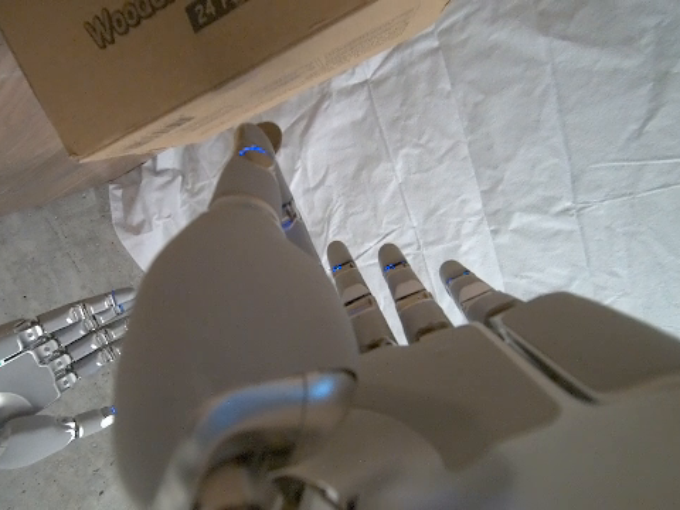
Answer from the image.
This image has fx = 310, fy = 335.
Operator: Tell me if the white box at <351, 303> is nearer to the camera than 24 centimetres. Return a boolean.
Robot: There isn't a white box in this view.
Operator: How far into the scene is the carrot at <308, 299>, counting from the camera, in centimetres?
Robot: I don't see the carrot anywhere in the frame.
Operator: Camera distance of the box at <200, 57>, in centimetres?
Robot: 13.2 centimetres.
